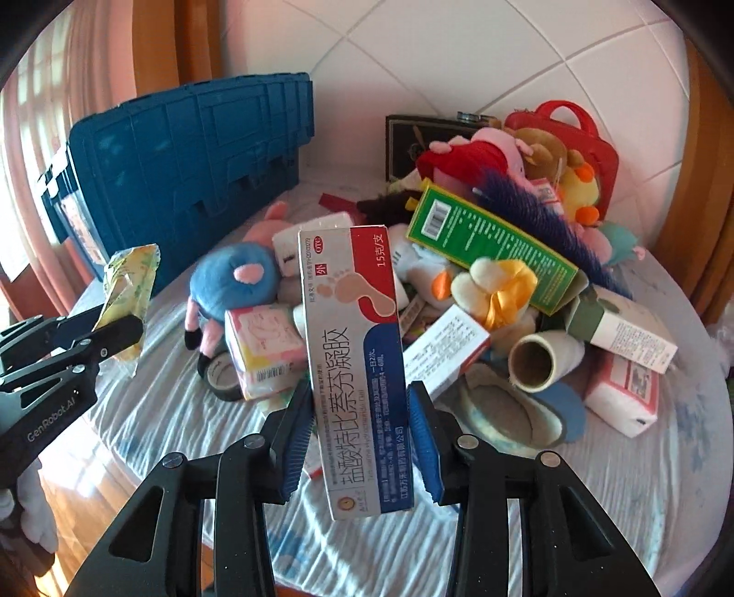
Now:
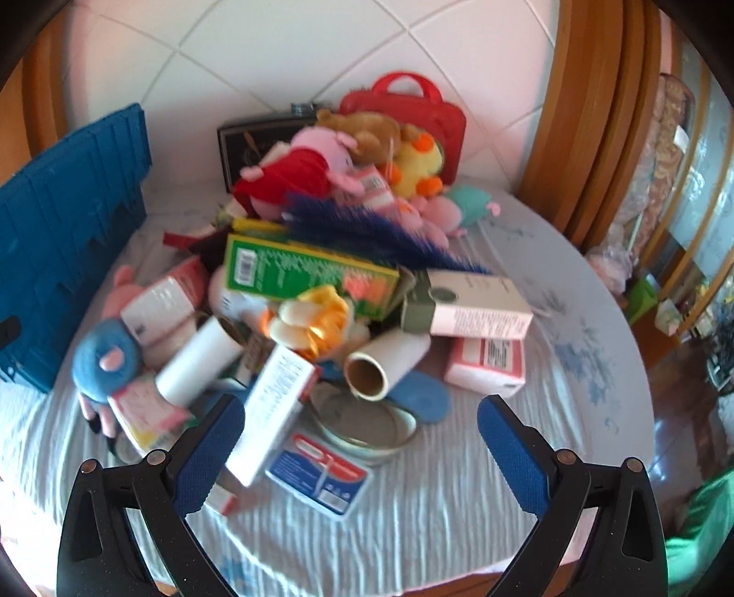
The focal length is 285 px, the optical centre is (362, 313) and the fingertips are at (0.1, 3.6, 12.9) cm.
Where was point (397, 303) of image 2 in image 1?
[567, 302]
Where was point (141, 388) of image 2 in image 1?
[269, 313]
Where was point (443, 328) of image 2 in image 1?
[603, 339]
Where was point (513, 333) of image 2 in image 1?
[657, 364]
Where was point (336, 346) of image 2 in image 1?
[506, 327]
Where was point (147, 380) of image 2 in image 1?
[278, 309]
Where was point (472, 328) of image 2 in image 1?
[626, 347]
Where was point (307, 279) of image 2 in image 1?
[494, 249]
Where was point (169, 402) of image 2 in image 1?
[301, 336]
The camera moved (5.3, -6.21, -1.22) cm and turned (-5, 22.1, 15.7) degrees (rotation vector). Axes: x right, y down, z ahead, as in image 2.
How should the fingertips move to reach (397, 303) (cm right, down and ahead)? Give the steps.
Match in image 1: (567, 302)
Lens distortion: too large to triangulate
Estimated depth ≈ 28.2 cm
Right of the camera = (x - centre x) · depth / focal length = (397 - 362) · 28.2 / 285 = 3.5 cm
Down from the camera = (y - centre y) · depth / focal length = (303 - 313) · 28.2 / 285 = -1.0 cm
From the fingertips = (right, down, depth) - fingertips = (3.5, -1.0, 28.2) - (0.1, 3.6, 12.9) = (3.4, -4.6, 15.3) cm
Is that point where the fingertips would close? no
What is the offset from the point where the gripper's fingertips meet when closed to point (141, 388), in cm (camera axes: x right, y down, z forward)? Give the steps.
Match in image 1: (269, 313)
Lens distortion: too large to triangulate
Estimated depth ≈ 22.6 cm
Right of the camera ≈ -23.6 cm
Down from the camera ≈ 8.1 cm
From the fingertips = (right, down, depth) - fingertips = (-23.6, 8.1, 22.6) - (0.1, 3.6, 12.9) = (-23.7, 4.5, 9.7) cm
Is that point where the fingertips would close? no
